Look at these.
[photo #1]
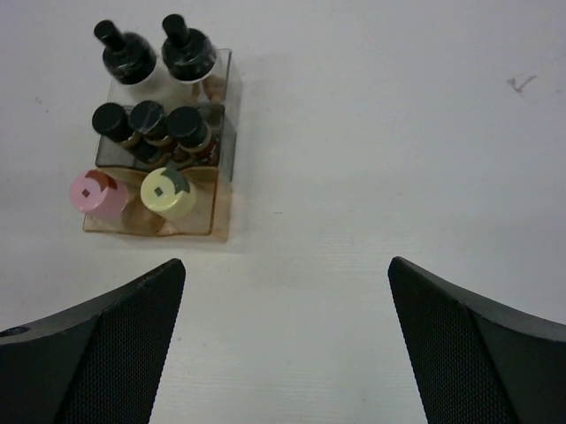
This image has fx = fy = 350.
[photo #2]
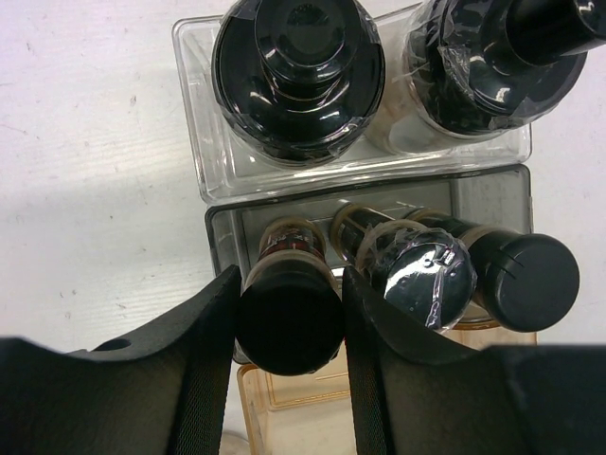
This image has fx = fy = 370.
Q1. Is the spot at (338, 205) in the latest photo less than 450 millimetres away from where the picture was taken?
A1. yes

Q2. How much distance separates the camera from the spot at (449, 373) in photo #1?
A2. ~96 millimetres

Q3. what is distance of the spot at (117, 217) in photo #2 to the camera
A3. ~227 millimetres

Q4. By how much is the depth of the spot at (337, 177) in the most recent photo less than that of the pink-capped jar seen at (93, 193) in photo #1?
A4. 126 millimetres

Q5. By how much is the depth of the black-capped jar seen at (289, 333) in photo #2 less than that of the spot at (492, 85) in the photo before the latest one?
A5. 316 millimetres

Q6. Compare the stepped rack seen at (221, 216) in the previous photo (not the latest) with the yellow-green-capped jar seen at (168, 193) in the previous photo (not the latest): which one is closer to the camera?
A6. the yellow-green-capped jar

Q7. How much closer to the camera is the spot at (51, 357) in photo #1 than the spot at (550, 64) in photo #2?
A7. 49 millimetres

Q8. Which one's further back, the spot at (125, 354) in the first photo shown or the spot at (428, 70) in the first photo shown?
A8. the spot at (428, 70) in the first photo shown

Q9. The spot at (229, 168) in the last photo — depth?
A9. ~228 millimetres

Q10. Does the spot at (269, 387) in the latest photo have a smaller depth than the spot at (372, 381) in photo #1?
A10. yes

